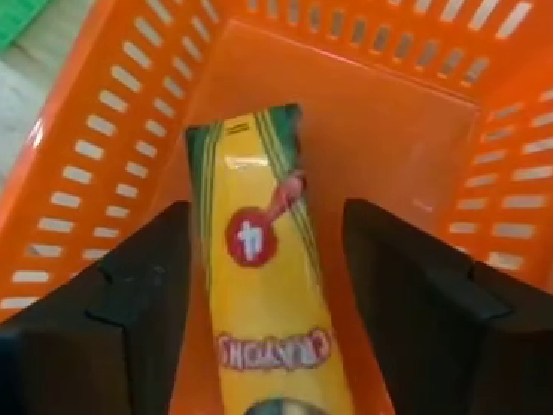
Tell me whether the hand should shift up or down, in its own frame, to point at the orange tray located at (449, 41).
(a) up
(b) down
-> (a) up
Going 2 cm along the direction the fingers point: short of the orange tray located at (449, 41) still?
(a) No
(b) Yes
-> (b) Yes
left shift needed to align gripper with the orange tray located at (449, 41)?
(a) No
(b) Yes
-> (a) No
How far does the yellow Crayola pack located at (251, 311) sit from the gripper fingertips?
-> 21 mm
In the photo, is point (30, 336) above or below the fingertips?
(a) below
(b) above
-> (a) below
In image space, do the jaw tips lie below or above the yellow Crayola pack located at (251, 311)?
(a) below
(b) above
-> (b) above
